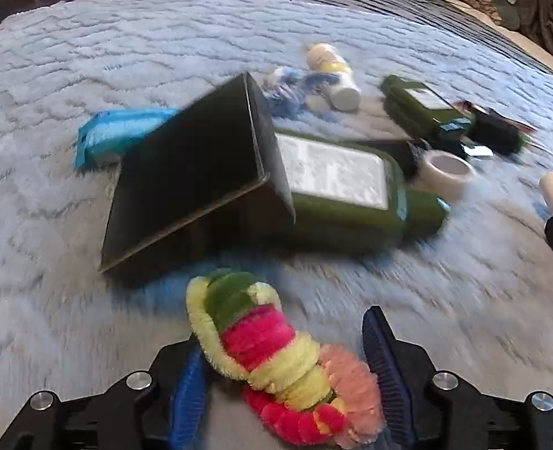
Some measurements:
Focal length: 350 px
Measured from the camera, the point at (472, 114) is 9.3 inches away.
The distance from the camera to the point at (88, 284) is 4.7 inches.
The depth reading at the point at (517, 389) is 4.2 inches.
